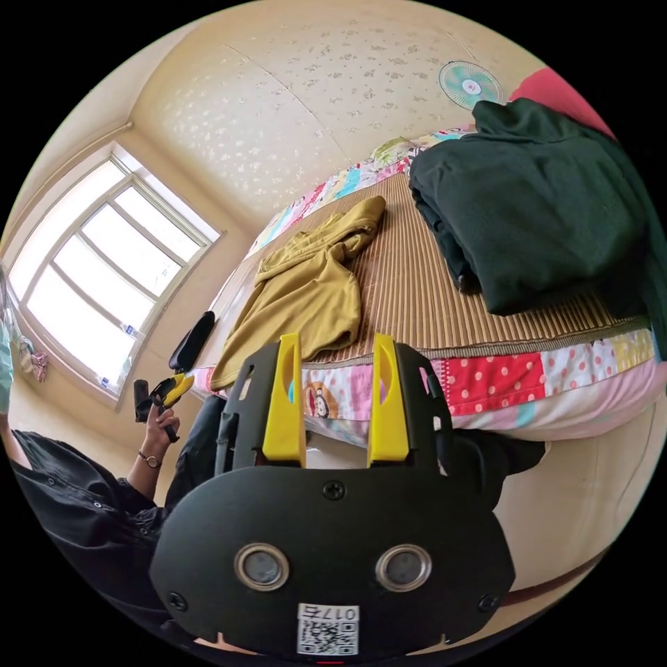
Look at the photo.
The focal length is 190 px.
Depth of point (384,194) from the viewer? Measure in mm. Reply in plain English.
Answer:
Maybe 671 millimeters.
How far back from point (342,308) is point (395,208) along the optical axis? Measure in mm. Reply in plain English.
Answer:
It's 147 millimeters deeper.
depth of point (315,192)
Measure in mm. Reply in plain English.
Answer:
About 1629 millimeters from the camera.
Camera-to-point (347,187) range? Measure in mm. Reply in plain English.
Answer:
I'd estimate 1047 millimeters.
what's the real distance point (384,194) to point (347,187)
Measure in mm. Reply in plain English.
Answer:
Roughly 548 millimeters in a straight line.
From the camera, how far is point (438,294)? Measure in mm. Reply in plain English.
Answer:
Its depth is about 290 millimeters.
